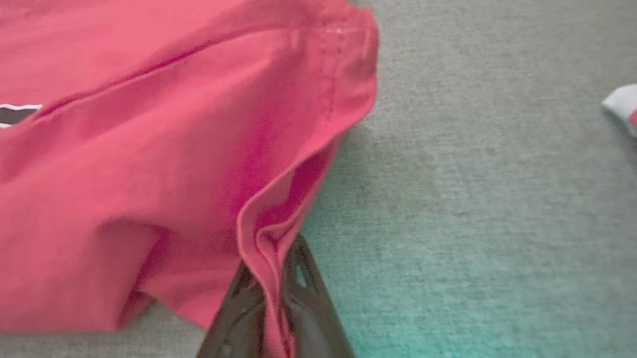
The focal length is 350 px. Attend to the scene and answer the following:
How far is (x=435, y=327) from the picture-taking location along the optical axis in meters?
0.091

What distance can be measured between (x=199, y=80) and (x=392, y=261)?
0.075 metres

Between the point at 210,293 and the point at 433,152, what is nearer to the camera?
the point at 210,293

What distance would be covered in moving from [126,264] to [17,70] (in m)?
0.137

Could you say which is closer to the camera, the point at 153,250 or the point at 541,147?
the point at 153,250

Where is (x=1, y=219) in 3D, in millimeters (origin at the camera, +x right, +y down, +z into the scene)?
(-87, 10, 84)

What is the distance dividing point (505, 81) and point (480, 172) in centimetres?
4.6

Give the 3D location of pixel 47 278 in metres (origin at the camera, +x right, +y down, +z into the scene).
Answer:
(-0.071, 0.026, 0.080)

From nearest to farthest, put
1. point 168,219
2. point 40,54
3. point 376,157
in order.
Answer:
point 168,219 < point 376,157 < point 40,54

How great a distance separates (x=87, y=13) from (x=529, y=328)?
0.247 m

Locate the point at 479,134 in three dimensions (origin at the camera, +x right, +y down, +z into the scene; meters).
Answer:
(0.054, -0.015, 0.128)

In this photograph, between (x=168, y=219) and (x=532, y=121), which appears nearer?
(x=168, y=219)

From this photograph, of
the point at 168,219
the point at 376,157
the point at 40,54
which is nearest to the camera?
the point at 168,219

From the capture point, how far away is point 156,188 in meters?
0.081

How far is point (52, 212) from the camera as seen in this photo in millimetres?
82

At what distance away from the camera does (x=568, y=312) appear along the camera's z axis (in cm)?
9.4

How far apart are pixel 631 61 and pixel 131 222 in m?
0.189

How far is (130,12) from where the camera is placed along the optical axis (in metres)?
0.184

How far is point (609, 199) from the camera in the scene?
4.43 inches

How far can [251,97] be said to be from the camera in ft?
0.297

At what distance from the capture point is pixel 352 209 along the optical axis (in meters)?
0.111

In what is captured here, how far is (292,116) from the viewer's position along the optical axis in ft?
0.316

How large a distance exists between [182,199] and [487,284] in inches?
3.32
